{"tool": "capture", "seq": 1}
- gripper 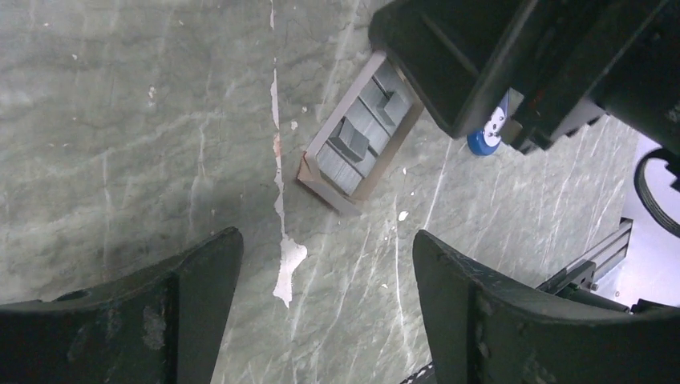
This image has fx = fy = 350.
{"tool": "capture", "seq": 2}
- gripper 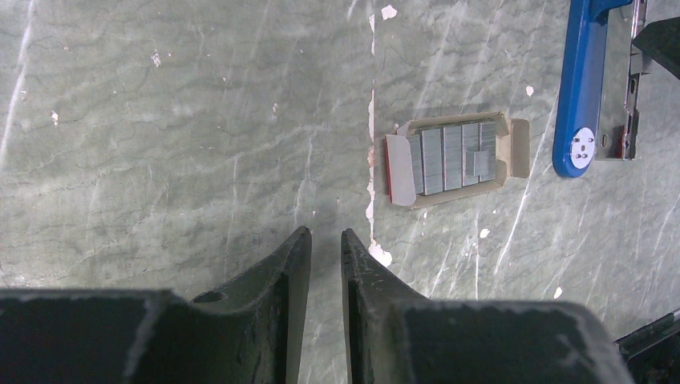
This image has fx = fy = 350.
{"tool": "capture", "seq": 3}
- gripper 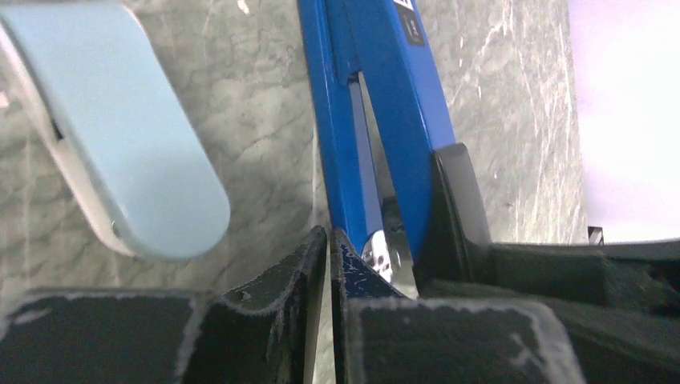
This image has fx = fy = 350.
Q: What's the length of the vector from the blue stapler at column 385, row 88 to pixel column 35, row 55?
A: Roughly 9.8 centimeters in a straight line.
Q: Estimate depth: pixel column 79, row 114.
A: The depth is 6.7 centimeters.
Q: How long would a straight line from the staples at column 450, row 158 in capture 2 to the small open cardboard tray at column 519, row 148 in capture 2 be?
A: Estimated: 4.7 centimeters.
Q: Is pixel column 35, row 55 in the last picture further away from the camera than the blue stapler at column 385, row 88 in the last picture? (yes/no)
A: No.
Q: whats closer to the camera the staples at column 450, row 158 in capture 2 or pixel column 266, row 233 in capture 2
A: That would be pixel column 266, row 233 in capture 2.
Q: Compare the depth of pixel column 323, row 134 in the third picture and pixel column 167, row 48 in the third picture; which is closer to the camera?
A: It's pixel column 167, row 48 in the third picture.
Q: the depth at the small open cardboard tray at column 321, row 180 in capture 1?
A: Maybe 17.4 centimeters.
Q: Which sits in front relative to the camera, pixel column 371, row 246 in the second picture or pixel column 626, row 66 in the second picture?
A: That would be pixel column 371, row 246 in the second picture.
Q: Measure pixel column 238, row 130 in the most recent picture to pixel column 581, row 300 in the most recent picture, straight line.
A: My estimate is 14.1 centimeters.
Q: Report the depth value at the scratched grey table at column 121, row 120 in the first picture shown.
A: Roughly 11.8 centimeters from the viewpoint.
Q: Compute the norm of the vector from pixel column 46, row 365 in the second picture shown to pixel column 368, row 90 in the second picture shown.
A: That's roughly 15.6 centimeters.
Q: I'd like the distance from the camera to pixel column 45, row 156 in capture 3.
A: 9.1 centimeters, roughly.
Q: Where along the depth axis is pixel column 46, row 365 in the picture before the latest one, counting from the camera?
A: Maybe 3.0 centimeters.
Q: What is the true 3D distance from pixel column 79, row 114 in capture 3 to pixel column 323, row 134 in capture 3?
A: The distance is about 9.4 centimeters.
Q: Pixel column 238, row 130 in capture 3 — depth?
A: The depth is 12.7 centimeters.
